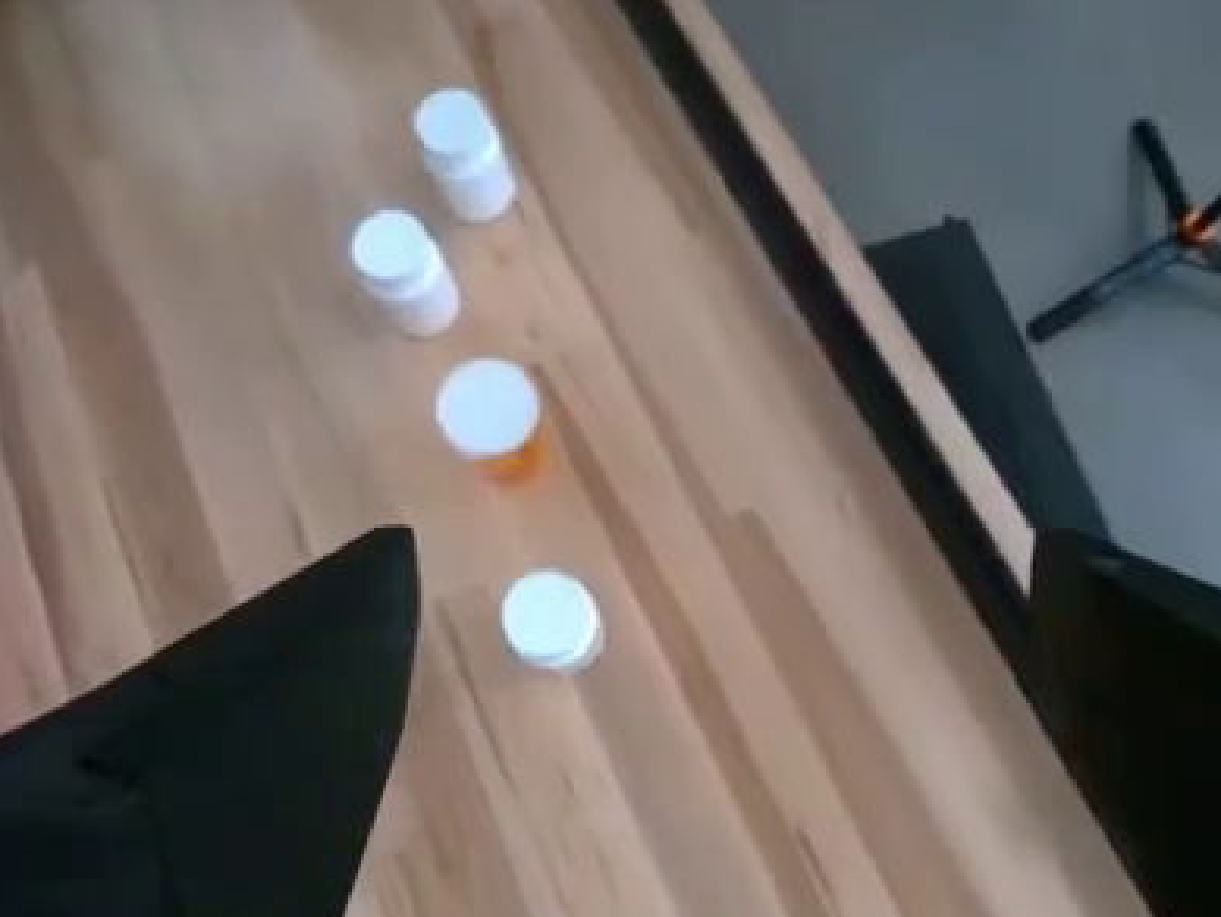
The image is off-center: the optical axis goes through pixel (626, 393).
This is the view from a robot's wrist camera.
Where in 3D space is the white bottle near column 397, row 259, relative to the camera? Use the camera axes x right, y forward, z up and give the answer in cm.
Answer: -11.4, 47.6, 6.1
